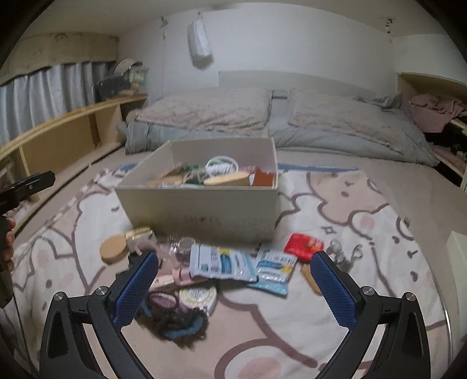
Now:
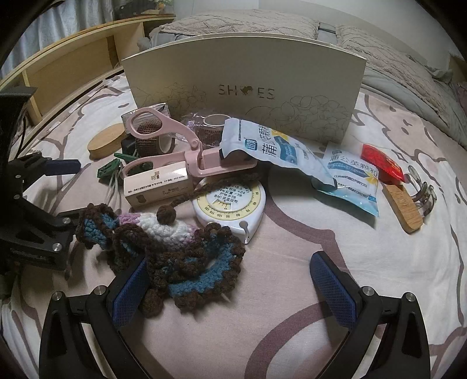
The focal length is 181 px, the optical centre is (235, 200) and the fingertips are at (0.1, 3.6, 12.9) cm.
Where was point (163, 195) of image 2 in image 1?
[162, 289]
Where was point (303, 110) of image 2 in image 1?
[240, 228]
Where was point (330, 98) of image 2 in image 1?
[256, 218]
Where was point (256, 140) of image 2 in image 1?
[207, 264]
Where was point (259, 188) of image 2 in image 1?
[212, 288]
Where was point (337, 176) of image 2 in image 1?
[260, 273]
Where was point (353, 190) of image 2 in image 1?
[269, 280]
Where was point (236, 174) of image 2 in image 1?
[199, 283]
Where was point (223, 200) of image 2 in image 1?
[195, 295]
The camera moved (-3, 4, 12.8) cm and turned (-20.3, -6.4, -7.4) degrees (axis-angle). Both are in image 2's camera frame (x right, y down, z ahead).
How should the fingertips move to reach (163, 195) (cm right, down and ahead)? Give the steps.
Same point in image 1: (162, 289)
Lens distortion: too large to triangulate
Estimated depth ~ 12.6 cm
Right of the camera ~ -5.3 cm
Down from the camera ~ -0.4 cm
Offset = (right, down, depth) - fingertips = (-5.3, -0.4, 12.6) - (0.1, 3.6, 12.9) = (-5.4, -4.0, -0.3) cm
Would closing now pinch that exact spot? no
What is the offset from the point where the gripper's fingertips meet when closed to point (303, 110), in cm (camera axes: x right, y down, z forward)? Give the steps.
Same point in image 1: (240, 228)
Lens distortion: too large to triangulate
Estimated depth ~ 16.9 cm
Right of the camera ~ 7.4 cm
Down from the camera ~ -9.8 cm
Offset = (right, down, depth) - fingertips = (7.4, -9.8, 16.9) - (0.1, 3.6, 12.9) = (7.3, -13.4, 4.0) cm
Would closing now pinch that exact spot? no
